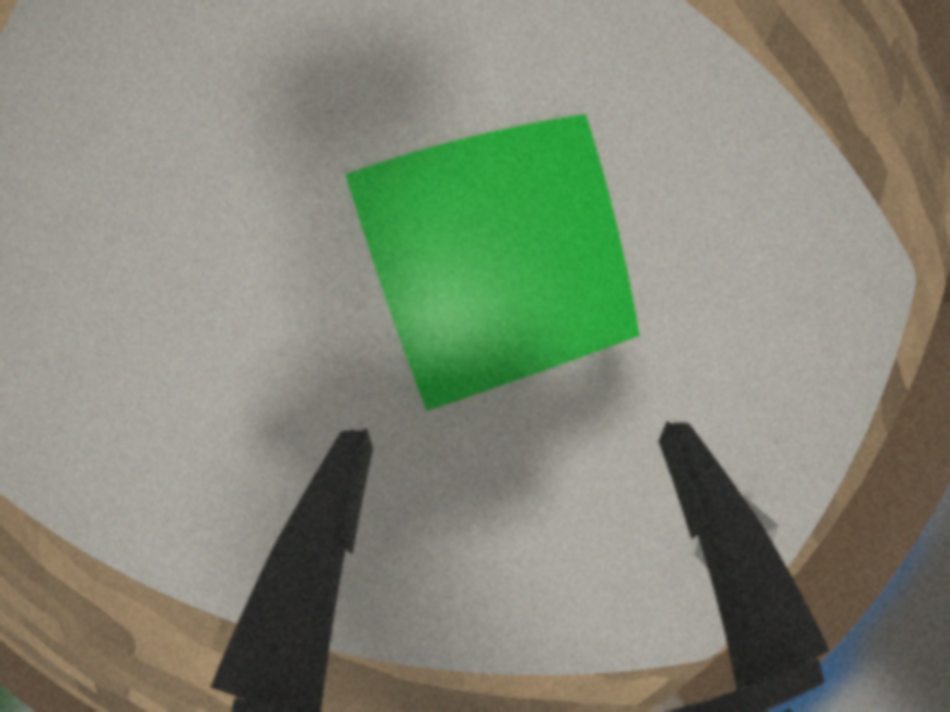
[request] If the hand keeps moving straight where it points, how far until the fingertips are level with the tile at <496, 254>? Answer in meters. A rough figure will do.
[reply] 0.05 m
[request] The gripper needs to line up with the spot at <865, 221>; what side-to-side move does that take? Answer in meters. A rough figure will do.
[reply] Right 0.22 m
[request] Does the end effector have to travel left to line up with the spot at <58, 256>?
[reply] Yep
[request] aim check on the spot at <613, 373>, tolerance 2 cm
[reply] Nope
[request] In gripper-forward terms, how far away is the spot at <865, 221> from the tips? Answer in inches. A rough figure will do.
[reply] 4 in
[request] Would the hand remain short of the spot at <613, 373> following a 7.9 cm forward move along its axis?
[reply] Nope
